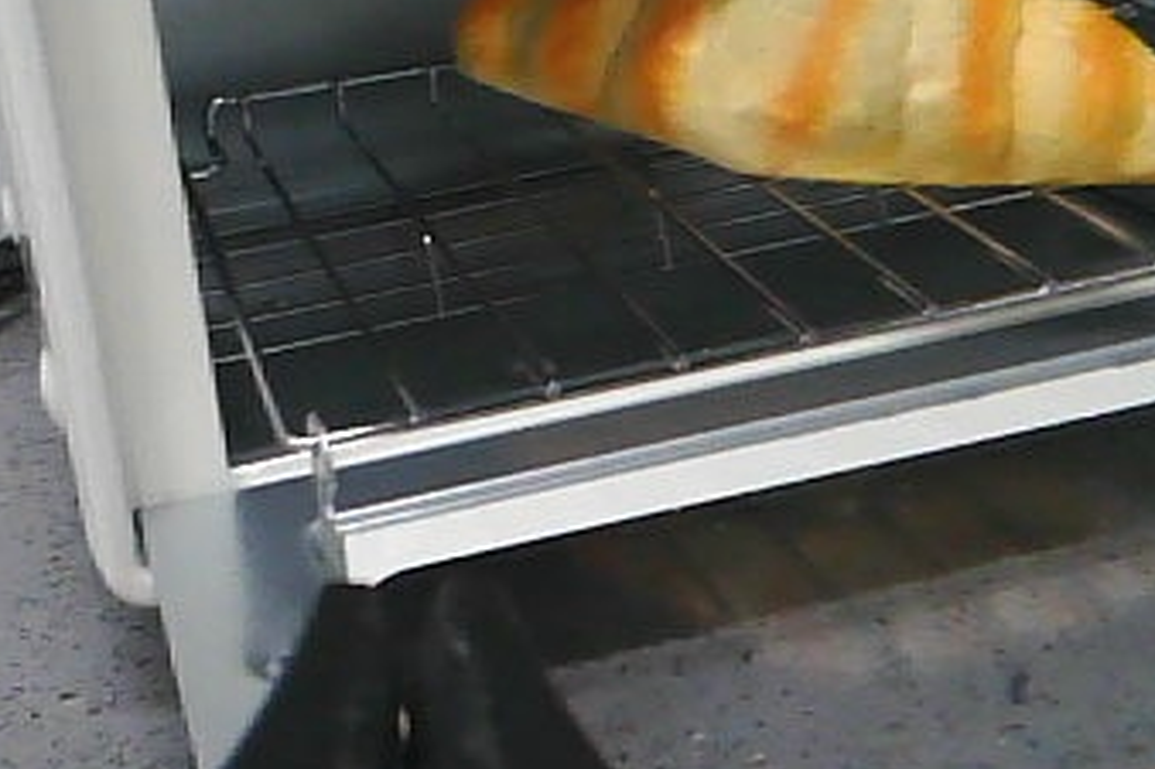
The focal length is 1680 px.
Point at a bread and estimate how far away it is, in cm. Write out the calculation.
Pixel: (838, 39)
Endpoints: (459, 39), (1139, 39)
Span in the image = 1139 - 459 = 680 px
Real span ≈ 13.9 cm
Depth = focal length * real span / span in the image = 1680 * 13.9 / 680 = 34.3 cm
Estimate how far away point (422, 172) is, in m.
0.54
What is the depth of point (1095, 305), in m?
0.37
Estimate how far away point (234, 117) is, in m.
0.52
